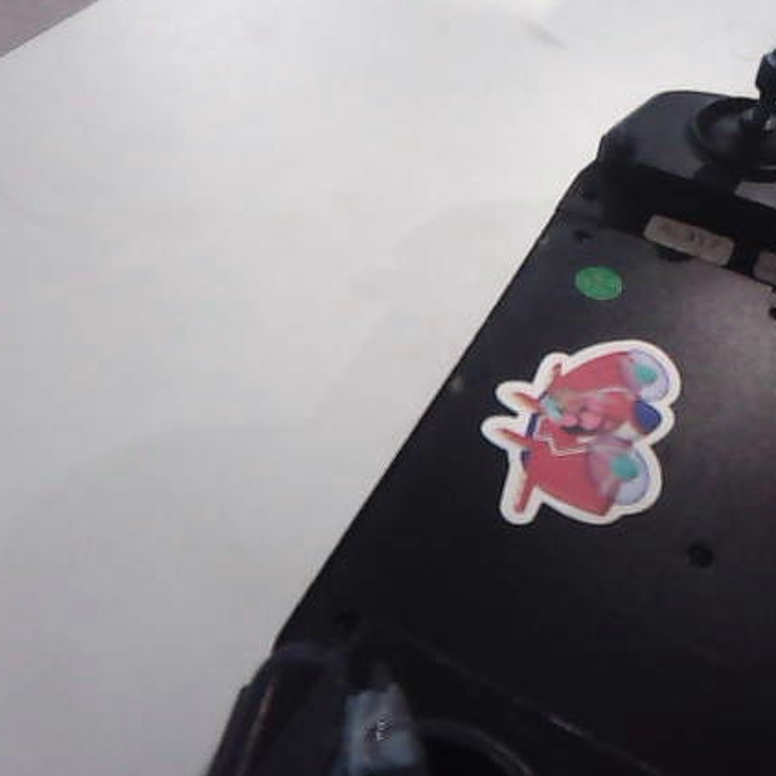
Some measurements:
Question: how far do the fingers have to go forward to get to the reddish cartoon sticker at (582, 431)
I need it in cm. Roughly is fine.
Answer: 7 cm

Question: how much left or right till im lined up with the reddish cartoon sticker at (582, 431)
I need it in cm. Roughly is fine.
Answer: right 4 cm

